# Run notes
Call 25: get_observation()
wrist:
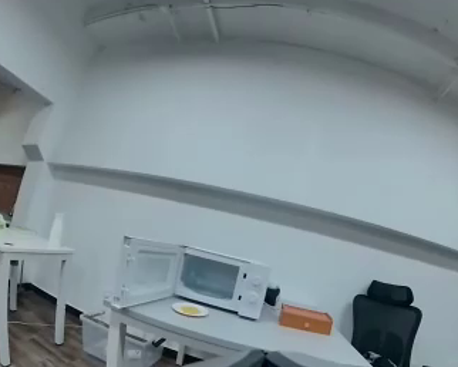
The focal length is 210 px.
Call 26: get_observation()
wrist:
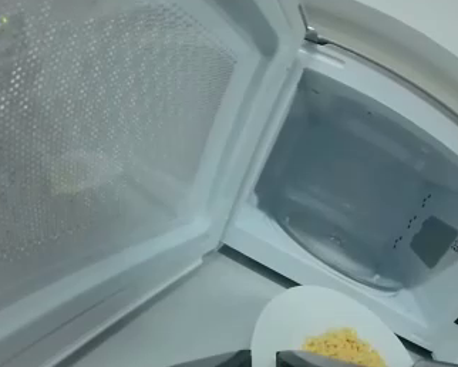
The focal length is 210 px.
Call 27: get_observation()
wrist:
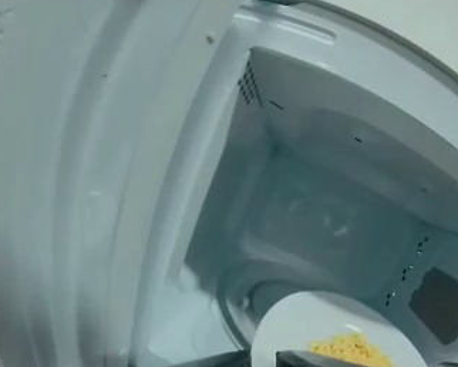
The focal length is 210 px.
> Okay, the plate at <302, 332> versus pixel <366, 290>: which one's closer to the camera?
The plate at <302, 332>
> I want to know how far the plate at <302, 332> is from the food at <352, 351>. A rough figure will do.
4 centimeters
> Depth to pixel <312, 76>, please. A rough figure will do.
10 centimeters
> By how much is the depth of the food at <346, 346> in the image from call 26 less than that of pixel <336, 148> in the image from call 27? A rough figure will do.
14 centimeters
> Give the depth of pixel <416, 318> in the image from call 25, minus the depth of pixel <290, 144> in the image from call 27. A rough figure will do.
69 centimeters
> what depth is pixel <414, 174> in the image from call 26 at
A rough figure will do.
35 centimeters
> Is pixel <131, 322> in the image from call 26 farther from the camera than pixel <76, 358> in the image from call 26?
Yes
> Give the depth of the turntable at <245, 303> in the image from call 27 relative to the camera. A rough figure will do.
19 centimeters
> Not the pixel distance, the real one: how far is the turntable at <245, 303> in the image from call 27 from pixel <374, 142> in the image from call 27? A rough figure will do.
21 centimeters
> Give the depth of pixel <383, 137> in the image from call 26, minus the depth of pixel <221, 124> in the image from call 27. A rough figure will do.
22 centimeters
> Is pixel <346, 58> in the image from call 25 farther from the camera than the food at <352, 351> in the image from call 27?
Yes
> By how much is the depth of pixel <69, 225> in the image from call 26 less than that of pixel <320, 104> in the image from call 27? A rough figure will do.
3 centimeters
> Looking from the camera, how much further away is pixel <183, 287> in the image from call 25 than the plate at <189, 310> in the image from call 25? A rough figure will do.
21 centimeters
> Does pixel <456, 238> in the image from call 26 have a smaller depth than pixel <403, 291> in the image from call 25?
Yes
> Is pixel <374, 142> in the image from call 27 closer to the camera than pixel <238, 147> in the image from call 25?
Yes
